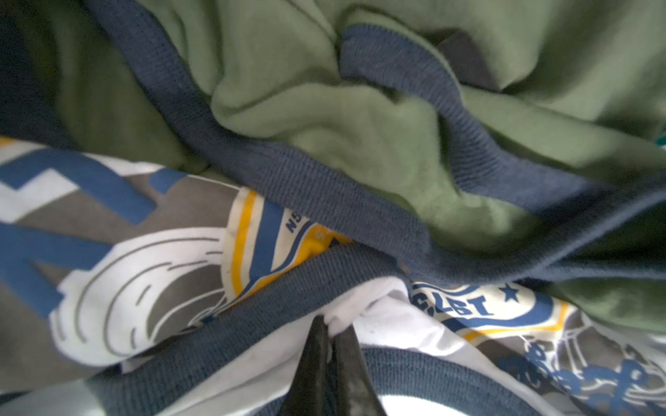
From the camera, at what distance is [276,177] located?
0.225 feet

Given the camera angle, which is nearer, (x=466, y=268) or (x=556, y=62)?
(x=556, y=62)

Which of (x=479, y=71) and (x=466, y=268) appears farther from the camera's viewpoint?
(x=466, y=268)

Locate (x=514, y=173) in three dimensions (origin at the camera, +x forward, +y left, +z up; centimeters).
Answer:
(6.5, -5.1, 0.7)

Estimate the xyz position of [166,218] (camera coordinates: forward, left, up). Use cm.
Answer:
(6.2, 4.4, -0.5)

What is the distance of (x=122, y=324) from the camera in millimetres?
62

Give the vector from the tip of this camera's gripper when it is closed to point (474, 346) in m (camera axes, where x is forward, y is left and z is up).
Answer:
(0.002, -0.059, -0.005)

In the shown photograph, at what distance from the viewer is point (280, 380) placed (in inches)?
2.79

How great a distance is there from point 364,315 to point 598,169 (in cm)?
7.7

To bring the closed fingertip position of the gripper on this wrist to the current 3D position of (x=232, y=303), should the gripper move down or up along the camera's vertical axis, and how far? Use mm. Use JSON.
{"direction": "up", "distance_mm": 20}

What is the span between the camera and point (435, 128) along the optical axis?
6.7 centimetres

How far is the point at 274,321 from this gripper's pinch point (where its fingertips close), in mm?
32

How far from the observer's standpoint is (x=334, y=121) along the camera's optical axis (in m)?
0.067

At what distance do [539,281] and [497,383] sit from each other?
41 millimetres

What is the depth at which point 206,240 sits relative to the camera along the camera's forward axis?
66mm

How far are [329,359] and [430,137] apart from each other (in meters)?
0.070

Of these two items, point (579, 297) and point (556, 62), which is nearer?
point (556, 62)

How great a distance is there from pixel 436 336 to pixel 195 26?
0.119 meters

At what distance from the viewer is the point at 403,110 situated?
6.4 cm

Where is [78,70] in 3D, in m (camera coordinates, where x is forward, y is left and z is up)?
(0.060, 0.066, 0.031)

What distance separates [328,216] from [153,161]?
0.169 ft

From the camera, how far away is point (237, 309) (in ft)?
0.243

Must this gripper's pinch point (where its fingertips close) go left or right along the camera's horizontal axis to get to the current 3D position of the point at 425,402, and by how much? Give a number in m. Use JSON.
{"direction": "right", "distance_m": 0.036}

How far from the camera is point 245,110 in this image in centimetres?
6.7

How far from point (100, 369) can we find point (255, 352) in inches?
1.60
